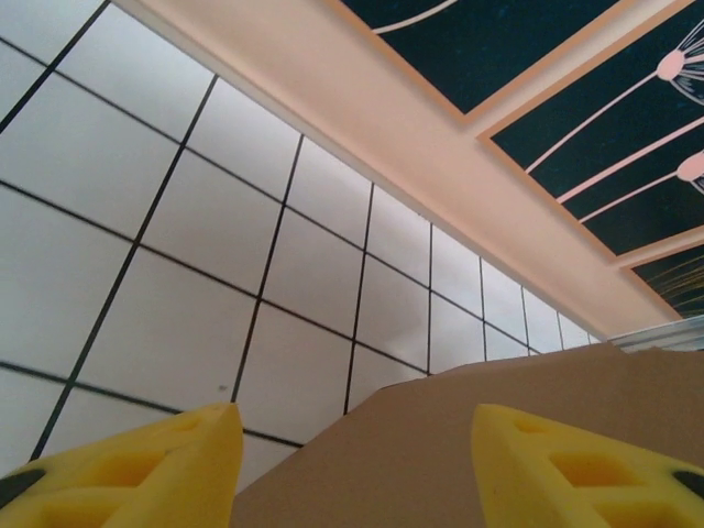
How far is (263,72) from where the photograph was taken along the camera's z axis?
1.443 feet

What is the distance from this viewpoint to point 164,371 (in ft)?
0.929

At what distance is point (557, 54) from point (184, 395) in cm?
42.8

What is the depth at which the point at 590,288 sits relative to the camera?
2.312 ft

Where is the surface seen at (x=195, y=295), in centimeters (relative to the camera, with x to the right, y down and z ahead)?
(-11.3, 2.1, 31.6)

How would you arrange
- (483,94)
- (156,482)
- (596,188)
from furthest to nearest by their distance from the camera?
(596,188), (483,94), (156,482)

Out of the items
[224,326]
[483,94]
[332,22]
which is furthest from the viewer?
[483,94]

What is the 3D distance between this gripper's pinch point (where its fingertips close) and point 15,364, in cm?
23.3

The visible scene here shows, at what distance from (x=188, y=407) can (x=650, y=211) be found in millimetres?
581

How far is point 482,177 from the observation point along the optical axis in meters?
0.533

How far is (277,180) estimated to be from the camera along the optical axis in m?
0.410

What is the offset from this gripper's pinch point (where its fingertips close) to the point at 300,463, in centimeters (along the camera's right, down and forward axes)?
(-3.5, 10.0, 20.2)

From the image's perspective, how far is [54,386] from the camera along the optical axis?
0.243m

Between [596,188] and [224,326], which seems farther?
[596,188]

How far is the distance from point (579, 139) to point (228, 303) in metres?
0.408

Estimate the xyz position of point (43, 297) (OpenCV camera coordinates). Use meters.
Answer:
(-0.181, 0.018, 0.255)

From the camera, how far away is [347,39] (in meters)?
0.408

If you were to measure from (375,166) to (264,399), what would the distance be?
308mm

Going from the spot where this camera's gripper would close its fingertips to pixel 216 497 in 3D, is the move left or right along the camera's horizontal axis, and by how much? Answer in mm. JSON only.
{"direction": "left", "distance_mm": 26}

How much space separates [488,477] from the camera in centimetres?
8.4

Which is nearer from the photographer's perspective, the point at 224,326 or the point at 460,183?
the point at 224,326

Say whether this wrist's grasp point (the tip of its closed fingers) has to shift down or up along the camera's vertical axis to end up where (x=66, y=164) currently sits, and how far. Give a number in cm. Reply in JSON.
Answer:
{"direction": "up", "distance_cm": 10.3}

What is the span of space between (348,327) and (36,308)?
0.236 m

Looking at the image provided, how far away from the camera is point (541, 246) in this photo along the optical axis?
63.0cm

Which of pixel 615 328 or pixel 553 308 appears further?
pixel 615 328

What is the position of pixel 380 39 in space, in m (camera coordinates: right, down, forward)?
(0.028, -0.213, 0.406)

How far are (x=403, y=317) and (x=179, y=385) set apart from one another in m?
0.238
